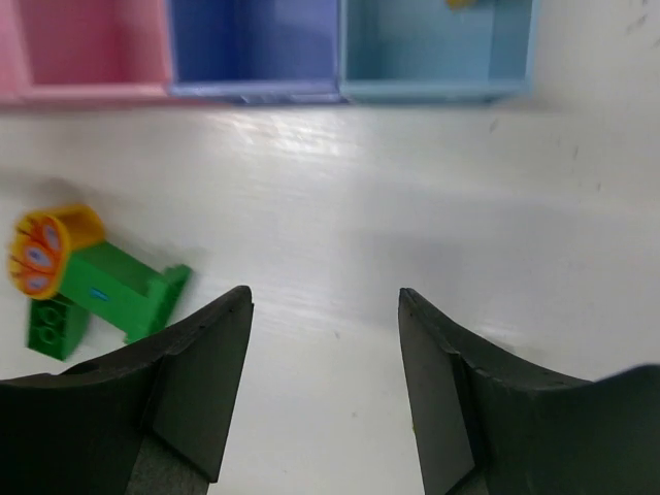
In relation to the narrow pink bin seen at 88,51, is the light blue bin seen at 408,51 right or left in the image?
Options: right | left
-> right
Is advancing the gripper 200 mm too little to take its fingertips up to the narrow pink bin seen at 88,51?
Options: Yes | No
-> No
